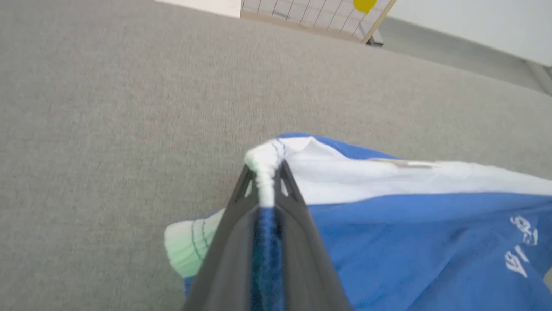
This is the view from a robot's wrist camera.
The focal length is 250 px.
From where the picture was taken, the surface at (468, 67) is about 115 cm away.
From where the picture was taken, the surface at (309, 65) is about 30 cm away.
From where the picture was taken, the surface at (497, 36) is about 111 cm away.
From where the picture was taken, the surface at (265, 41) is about 30 cm away.
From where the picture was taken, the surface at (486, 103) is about 38 cm away.
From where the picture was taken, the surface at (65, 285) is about 14 cm away.
